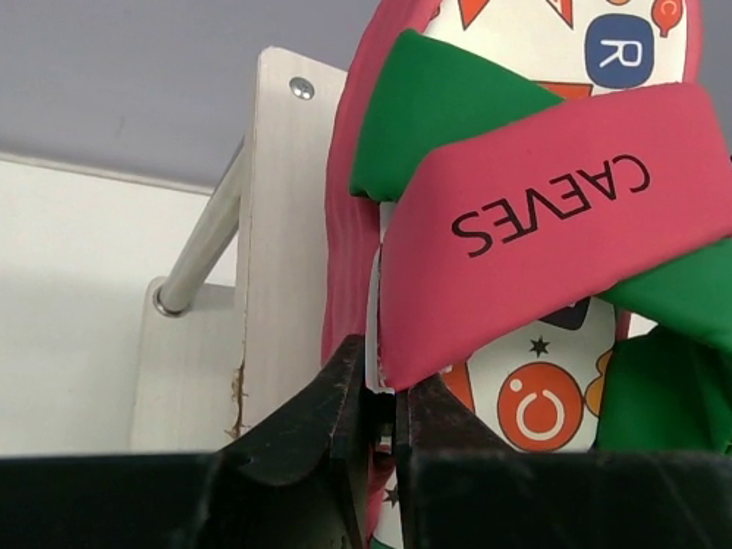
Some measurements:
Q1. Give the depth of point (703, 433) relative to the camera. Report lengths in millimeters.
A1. 140

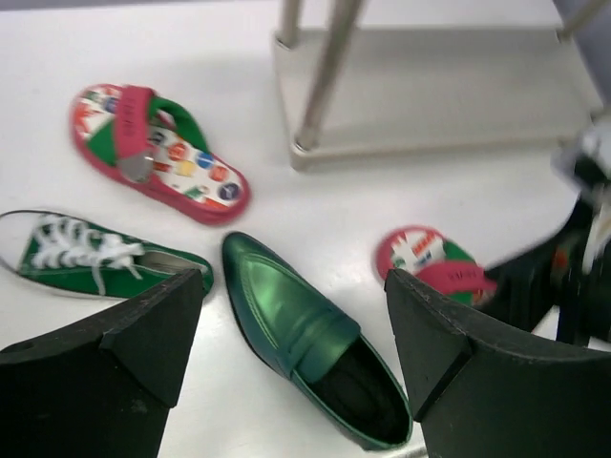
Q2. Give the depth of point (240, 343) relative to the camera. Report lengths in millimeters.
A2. 457

